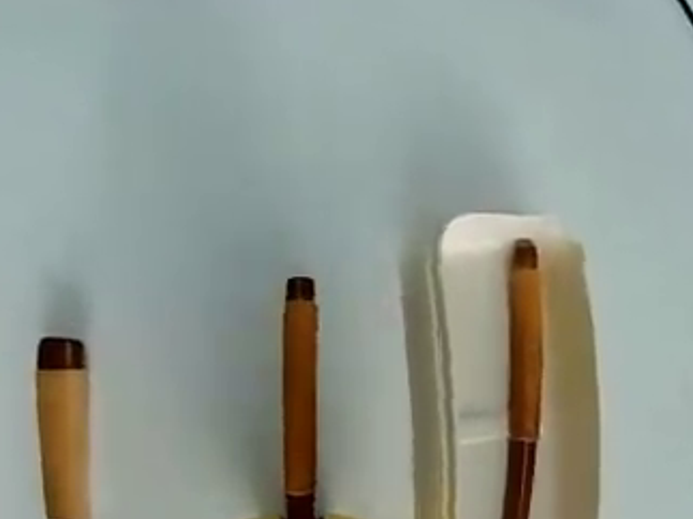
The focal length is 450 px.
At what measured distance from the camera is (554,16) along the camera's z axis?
0.671 ft

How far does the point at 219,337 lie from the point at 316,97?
0.092m

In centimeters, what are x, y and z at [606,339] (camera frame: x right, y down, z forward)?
(9.9, 2.7, 15.0)

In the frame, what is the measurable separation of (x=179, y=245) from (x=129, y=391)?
0.047 m

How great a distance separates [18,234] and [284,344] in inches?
3.95

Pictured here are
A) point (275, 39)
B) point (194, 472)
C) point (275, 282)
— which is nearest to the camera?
point (194, 472)

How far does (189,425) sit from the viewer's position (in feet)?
0.387

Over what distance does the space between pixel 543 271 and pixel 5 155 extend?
19.6 cm

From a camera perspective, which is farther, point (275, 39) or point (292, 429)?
point (275, 39)

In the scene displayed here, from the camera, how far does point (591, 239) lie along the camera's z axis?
0.161 m

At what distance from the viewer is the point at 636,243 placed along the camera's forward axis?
16.6cm

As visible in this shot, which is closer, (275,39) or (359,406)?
(359,406)

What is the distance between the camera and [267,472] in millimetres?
118

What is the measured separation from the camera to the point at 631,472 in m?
0.137

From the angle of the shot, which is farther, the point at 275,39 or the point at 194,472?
the point at 275,39

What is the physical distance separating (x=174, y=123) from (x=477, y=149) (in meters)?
0.110

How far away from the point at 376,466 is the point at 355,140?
4.21 inches

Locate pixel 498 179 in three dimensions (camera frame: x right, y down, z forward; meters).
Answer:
(0.057, -0.031, 0.161)

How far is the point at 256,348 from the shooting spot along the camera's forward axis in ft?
0.420

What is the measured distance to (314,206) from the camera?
14.5 cm

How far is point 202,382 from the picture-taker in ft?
0.402

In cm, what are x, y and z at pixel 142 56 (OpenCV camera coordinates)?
(-7.7, -8.3, 15.4)

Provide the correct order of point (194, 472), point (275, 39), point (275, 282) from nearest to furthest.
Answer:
point (194, 472)
point (275, 282)
point (275, 39)
